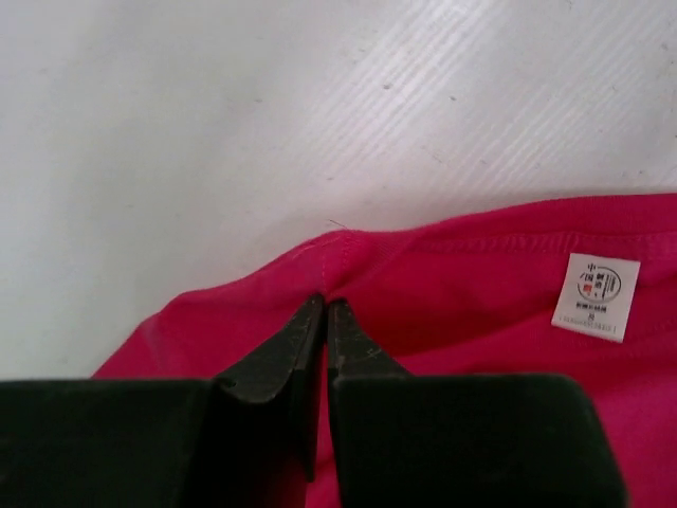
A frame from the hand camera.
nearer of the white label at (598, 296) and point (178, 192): The white label at (598, 296)
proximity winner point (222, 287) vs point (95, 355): Point (222, 287)
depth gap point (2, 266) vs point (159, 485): 19.1 cm
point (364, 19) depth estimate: 17.5 cm
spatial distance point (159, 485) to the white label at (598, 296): 18.1 cm
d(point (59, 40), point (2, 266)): 12.1 cm
